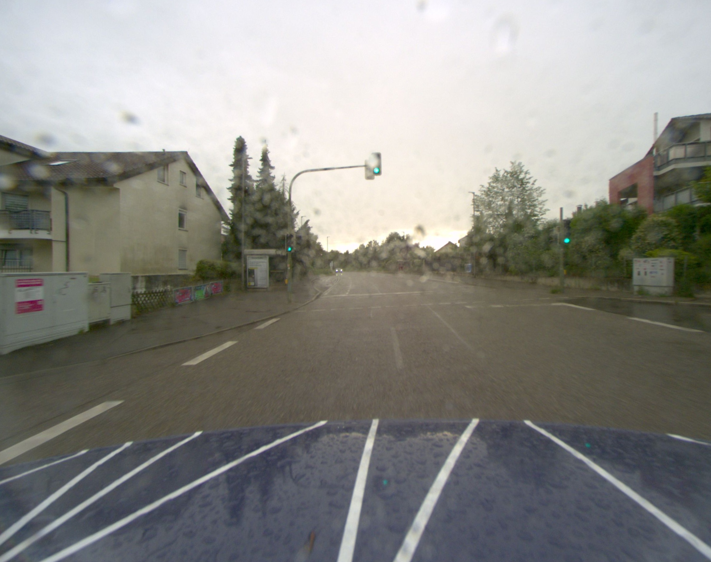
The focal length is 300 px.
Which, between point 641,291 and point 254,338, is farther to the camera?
point 641,291

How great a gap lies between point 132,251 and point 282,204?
36.4ft

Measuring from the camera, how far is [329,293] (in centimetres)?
1977

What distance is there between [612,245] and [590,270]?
156cm

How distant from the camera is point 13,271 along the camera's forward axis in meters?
17.2

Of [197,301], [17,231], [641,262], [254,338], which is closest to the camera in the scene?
[254,338]

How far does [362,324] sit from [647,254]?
12.5 metres

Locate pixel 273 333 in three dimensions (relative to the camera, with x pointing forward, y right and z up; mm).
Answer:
(8235, -2170, -1404)

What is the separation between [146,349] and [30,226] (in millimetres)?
14342

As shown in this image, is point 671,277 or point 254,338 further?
point 671,277

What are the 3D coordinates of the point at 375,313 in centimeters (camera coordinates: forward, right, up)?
(1060, 78, -114)

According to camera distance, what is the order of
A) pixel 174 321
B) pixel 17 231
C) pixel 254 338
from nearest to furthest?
pixel 254 338 → pixel 174 321 → pixel 17 231

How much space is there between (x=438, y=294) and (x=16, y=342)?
14.1 metres

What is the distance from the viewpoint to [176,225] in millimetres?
20658

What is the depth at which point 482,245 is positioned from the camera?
28054mm

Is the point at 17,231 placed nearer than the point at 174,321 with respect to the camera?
No

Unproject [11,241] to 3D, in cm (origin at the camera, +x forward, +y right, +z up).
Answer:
(1661, -1766, 210)

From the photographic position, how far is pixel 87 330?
8.28 meters

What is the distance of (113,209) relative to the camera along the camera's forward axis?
54.0 ft

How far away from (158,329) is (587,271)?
1860 centimetres

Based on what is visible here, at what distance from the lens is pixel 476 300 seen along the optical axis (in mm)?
12211

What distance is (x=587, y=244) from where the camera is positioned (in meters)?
14.2

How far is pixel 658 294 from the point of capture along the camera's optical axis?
10.4 m
